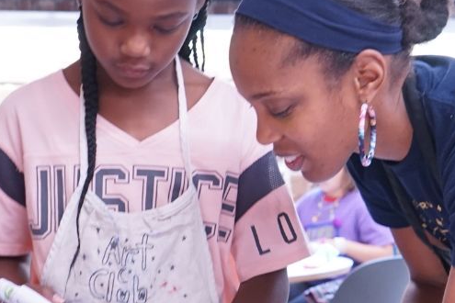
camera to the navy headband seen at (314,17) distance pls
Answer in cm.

It's 191.6 centimeters away.

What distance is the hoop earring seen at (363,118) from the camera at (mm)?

Looks like 1993 millimeters.

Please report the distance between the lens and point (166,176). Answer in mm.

Point (166,176) sits about 2164 millimeters away.

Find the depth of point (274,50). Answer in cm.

193.0 centimeters or so.

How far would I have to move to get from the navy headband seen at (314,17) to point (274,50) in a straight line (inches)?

I get 2.3 inches.

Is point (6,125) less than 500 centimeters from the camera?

Yep.

